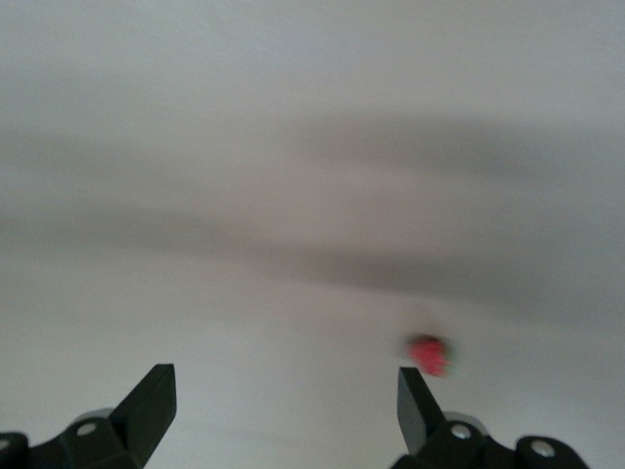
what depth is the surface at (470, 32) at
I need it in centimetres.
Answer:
23.0 centimetres
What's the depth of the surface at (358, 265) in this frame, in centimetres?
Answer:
30.4 centimetres
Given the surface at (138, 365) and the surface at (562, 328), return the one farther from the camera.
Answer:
the surface at (138, 365)
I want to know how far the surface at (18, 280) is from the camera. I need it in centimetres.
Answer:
34.2 centimetres
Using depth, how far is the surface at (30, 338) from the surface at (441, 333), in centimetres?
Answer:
39.3 centimetres
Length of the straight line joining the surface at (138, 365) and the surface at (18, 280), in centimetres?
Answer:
13.3 centimetres
